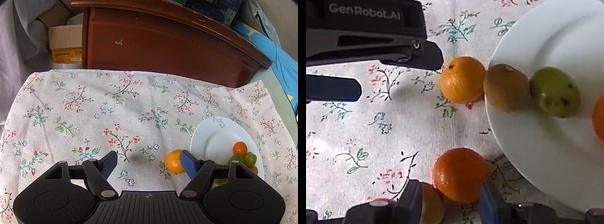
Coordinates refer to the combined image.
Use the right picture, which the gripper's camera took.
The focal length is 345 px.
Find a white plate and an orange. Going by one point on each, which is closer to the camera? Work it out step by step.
White plate: at (567, 157), depth ~ 18.5 cm
Orange: at (462, 79), depth ~ 23.3 cm
Comparison: 18.5 < 23.3
Answer: white plate
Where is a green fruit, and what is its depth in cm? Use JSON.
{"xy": [554, 93], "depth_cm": 19.3}
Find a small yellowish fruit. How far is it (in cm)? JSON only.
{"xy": [431, 206], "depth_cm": 18.6}
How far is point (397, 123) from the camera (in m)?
0.260
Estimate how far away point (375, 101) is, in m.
0.288
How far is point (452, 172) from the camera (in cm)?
15.8
